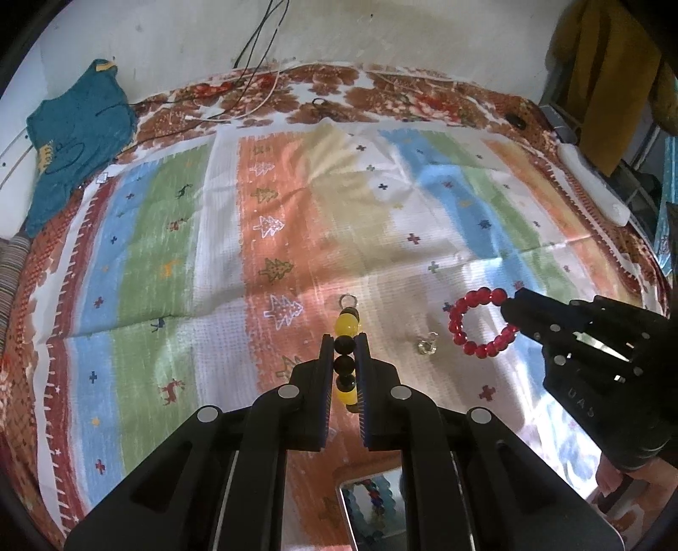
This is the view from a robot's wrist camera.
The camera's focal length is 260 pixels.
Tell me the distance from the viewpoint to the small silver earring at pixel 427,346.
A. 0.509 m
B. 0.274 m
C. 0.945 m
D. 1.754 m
B
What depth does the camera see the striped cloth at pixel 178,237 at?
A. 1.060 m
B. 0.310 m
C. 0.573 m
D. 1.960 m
B
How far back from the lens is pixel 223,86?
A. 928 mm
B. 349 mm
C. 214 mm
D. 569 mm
D
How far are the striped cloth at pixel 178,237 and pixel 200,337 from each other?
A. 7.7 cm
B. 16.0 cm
B
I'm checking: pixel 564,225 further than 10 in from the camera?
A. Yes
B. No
A
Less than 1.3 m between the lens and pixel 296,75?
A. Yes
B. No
A
